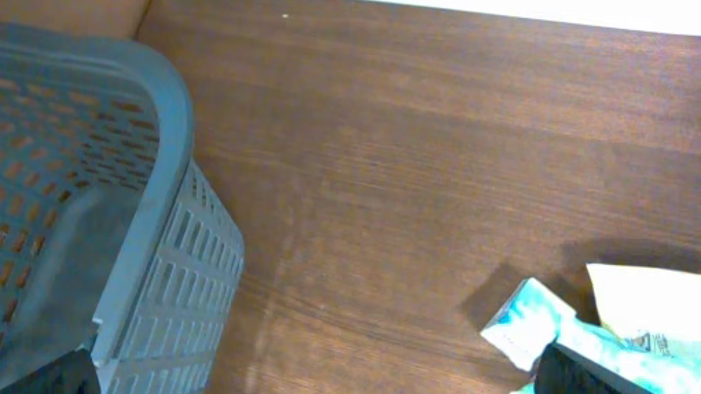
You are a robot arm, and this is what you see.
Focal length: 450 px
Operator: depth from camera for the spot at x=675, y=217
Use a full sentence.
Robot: From the viewpoint of this photo, the spot at x=675, y=217 is 18.8 inches away.
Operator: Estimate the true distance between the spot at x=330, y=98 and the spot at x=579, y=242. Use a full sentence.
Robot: The spot at x=330, y=98 and the spot at x=579, y=242 sit about 12.8 inches from each other.
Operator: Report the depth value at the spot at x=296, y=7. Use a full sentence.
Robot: The range from the camera to the spot at x=296, y=7 is 24.2 inches.
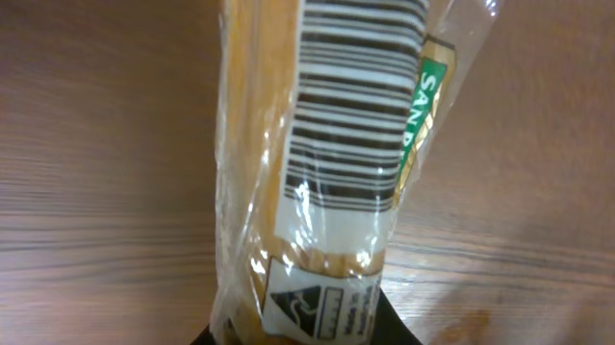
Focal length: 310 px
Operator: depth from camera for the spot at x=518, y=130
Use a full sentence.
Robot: From the viewpoint of this photo, the spot at x=518, y=130 is 8.3 inches away.
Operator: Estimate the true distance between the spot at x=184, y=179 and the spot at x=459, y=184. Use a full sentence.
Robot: The spot at x=184, y=179 and the spot at x=459, y=184 sit about 6.7 inches from each other.
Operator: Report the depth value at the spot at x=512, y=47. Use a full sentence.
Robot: The range from the camera to the spot at x=512, y=47 is 7.9 inches.
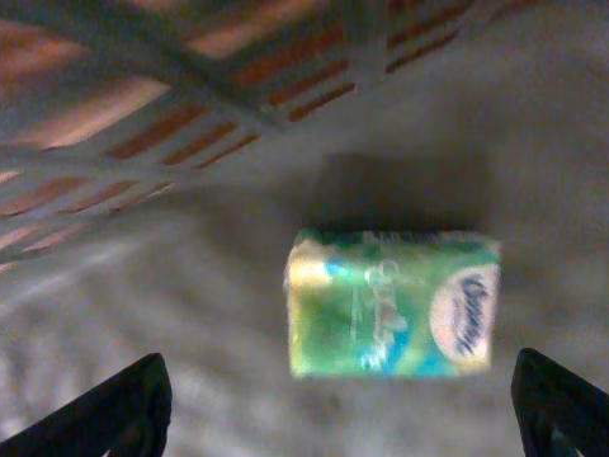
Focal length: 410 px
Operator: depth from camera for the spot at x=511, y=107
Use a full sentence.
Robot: From the viewpoint of this photo, the spot at x=511, y=107 is 5.5 inches away.
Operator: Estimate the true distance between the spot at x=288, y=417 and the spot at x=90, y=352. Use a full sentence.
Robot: The spot at x=288, y=417 and the spot at x=90, y=352 sit about 3.7 inches from each other.
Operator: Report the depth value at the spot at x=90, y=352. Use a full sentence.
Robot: The range from the camera to the spot at x=90, y=352 is 7.7 inches.
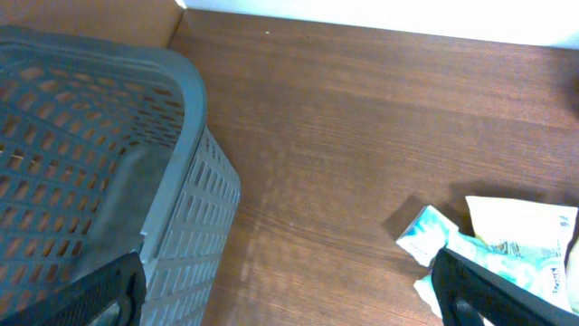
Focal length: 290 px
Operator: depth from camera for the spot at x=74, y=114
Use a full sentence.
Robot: From the viewpoint of this photo, the spot at x=74, y=114 is 15.5 inches away.
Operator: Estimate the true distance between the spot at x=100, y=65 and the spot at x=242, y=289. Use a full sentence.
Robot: The spot at x=100, y=65 and the spot at x=242, y=289 sit about 14.3 inches from each other.
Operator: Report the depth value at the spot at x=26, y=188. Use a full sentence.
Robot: The range from the camera to the spot at x=26, y=188 is 14.2 inches.
